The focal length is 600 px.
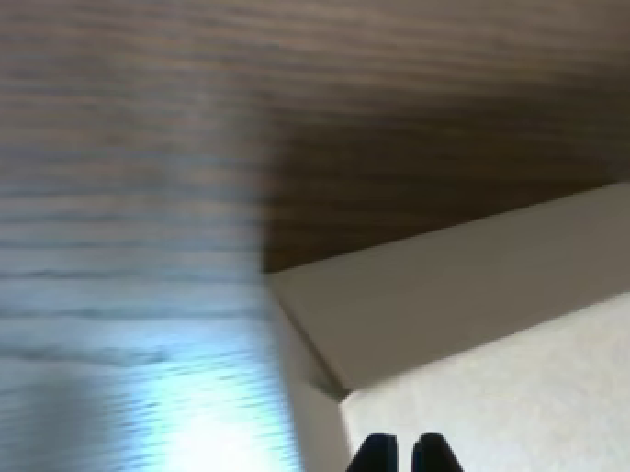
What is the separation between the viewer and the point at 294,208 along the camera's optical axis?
245 millimetres

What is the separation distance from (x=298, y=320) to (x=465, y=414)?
66 mm

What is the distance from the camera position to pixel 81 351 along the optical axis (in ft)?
0.772

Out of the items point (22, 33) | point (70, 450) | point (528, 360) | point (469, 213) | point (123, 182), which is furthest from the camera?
point (469, 213)

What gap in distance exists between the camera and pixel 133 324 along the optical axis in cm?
23.8

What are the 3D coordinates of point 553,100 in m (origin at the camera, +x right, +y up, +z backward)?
(0.112, 0.064, -0.268)

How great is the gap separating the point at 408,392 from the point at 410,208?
0.114m

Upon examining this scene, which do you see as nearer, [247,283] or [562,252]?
[562,252]

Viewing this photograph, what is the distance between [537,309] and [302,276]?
9.5 centimetres

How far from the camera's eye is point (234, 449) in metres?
0.267

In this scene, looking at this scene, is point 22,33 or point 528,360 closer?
point 528,360

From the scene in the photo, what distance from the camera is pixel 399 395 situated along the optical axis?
0.162m

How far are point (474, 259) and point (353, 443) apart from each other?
0.327 ft

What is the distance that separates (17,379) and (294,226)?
0.115m

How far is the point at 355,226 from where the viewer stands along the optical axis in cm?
25.5

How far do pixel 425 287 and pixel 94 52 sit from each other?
5.39 inches

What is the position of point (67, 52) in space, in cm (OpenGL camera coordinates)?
(-7.9, 5.9, -20.8)

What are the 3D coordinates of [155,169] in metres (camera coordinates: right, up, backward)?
(-0.056, 0.024, -0.225)

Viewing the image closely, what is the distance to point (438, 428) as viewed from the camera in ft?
0.545

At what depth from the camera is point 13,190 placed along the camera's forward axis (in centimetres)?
21.4

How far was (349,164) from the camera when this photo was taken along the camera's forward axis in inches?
9.71

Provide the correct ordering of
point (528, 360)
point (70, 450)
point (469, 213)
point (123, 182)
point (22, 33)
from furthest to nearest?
1. point (469, 213)
2. point (70, 450)
3. point (123, 182)
4. point (22, 33)
5. point (528, 360)

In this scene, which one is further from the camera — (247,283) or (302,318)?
(247,283)
